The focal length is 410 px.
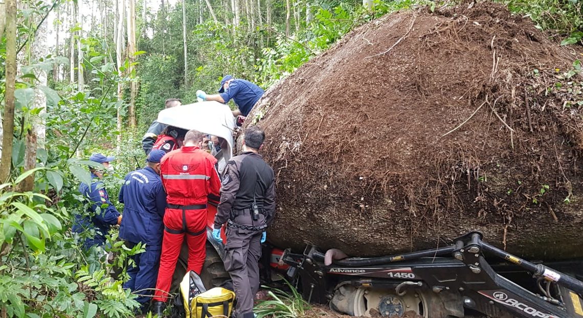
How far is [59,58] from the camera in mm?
2441

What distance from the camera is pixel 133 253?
3.41m

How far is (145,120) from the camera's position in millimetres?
20906

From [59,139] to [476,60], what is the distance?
138 inches

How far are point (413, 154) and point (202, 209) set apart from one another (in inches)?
93.8

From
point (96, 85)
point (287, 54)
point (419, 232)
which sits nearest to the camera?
point (419, 232)

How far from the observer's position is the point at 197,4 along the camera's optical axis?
27.1 m

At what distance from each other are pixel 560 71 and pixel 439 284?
79.1 inches

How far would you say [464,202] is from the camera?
321 centimetres

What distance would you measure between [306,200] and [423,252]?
1.09 meters

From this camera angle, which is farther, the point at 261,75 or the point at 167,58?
the point at 167,58

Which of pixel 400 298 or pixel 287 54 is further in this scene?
pixel 287 54

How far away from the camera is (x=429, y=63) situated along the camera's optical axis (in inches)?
147

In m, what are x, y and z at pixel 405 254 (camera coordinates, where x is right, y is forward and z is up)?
(0.94, 3.39, -0.79)

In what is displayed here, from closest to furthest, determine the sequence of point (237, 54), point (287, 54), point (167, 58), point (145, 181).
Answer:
point (145, 181)
point (287, 54)
point (237, 54)
point (167, 58)

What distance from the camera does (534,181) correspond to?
3072 mm

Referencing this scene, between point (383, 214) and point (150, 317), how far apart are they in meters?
2.16

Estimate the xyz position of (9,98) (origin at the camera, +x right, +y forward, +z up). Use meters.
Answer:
(-1.52, 2.22, 0.33)

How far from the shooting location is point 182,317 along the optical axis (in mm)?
4402

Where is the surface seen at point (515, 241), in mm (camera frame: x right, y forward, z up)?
(1742, 3211, -639)

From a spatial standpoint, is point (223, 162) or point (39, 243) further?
point (223, 162)

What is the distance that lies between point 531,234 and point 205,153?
3.24 metres

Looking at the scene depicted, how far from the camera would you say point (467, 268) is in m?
3.14
